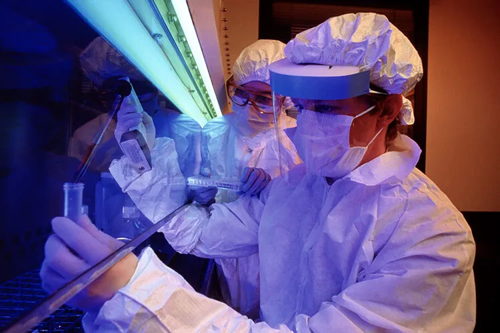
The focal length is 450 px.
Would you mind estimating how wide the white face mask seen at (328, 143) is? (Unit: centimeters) It's about 15.6 centimeters across.
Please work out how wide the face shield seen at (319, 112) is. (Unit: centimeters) Something like 22.2 centimeters.
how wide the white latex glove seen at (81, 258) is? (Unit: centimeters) Best guess: 10.2 centimeters.
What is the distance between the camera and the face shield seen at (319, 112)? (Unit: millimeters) Approximately 901 millimeters.
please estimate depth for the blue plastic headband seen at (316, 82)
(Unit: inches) Roughly 32.1 inches from the viewpoint.
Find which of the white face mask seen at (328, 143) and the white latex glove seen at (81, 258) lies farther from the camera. The farther one is the white face mask.
